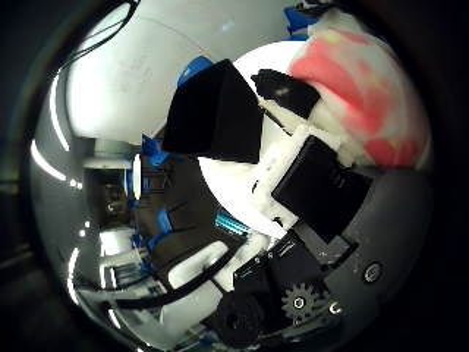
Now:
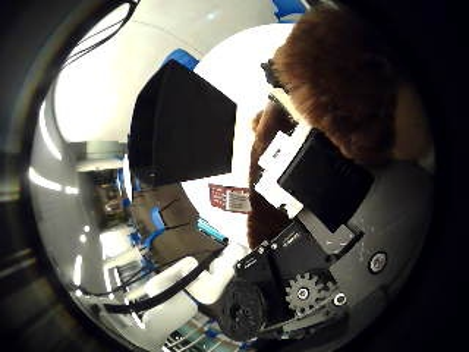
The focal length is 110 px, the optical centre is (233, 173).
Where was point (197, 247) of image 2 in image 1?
hidden
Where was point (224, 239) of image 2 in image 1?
[244, 234]
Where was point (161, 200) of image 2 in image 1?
[169, 202]
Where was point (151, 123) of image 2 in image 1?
[188, 114]
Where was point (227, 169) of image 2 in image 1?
[258, 158]
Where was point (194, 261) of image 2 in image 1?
[223, 246]
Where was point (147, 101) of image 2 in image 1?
[186, 93]
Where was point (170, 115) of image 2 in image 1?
[230, 98]
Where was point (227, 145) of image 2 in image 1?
[259, 137]
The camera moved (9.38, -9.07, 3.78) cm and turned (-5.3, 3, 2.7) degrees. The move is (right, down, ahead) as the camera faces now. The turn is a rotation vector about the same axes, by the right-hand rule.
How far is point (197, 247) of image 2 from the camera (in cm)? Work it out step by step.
In image 1: hidden, so can't triangulate
Depth by eye ~ 190.2 cm
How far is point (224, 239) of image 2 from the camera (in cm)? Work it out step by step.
In image 1: (244, 234)
Lens distortion: too large to triangulate
Depth by eye ~ 55.8 cm
